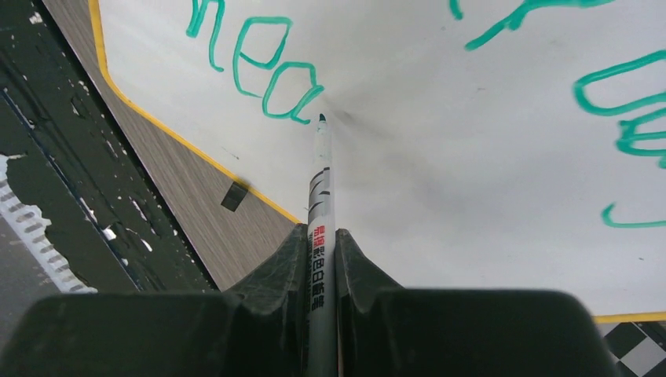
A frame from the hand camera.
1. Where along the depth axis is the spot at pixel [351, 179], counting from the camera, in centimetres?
21.1cm
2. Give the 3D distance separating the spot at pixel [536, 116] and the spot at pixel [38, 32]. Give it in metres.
0.342m
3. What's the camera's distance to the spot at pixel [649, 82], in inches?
4.0in
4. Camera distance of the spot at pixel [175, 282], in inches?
12.6in
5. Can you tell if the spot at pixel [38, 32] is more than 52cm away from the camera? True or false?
false
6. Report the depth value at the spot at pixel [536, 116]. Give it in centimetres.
12.5cm
